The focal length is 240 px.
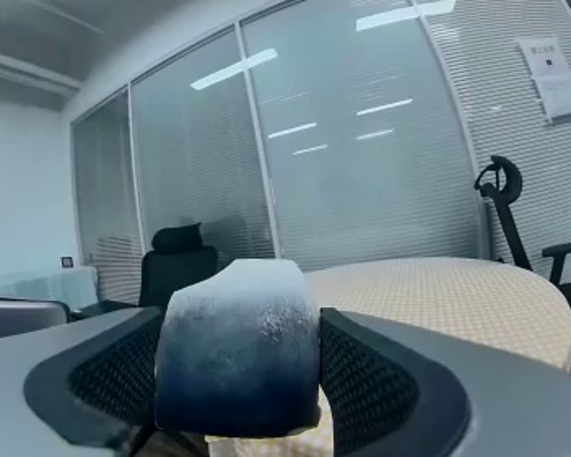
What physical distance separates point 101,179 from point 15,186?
96.0 centimetres

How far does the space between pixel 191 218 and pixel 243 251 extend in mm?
427

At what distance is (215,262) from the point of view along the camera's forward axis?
1232 mm

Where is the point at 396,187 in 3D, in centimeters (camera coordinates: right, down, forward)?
(55.4, -18.9, 119.9)

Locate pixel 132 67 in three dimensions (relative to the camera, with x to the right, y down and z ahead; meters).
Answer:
(-1.260, -1.352, 1.543)

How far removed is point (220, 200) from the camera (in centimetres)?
148.6

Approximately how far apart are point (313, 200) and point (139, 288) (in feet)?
5.086

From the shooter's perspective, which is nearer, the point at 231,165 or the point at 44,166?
the point at 231,165

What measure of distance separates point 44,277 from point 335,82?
101.72 inches

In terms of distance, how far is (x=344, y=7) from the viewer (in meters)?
1.105

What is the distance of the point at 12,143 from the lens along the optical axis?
140.1 cm

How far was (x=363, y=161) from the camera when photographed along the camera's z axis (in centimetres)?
122.4

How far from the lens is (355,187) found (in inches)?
49.27

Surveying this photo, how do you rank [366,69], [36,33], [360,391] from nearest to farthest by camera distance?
1. [360,391]
2. [366,69]
3. [36,33]

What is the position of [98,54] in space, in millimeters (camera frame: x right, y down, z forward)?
(-1838, -1733, 1642)

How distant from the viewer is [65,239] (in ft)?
6.366

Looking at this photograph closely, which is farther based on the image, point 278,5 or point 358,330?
point 278,5

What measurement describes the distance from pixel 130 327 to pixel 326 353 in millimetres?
74

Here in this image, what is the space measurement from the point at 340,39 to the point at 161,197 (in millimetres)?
1552

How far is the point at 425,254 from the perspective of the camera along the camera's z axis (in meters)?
1.200

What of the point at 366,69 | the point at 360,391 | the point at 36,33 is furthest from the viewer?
the point at 36,33

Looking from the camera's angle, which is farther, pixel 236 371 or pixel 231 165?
pixel 231 165

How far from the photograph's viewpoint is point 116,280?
187.0 cm
